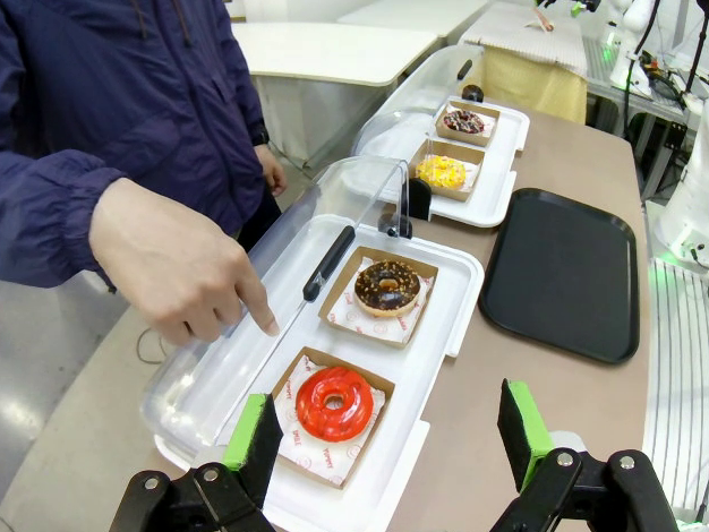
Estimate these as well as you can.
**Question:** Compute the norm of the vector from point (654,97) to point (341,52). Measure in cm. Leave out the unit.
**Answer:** 141

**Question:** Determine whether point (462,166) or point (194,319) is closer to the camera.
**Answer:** point (194,319)

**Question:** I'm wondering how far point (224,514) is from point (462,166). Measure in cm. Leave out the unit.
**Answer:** 78

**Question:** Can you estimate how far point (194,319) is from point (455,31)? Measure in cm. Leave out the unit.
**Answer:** 194

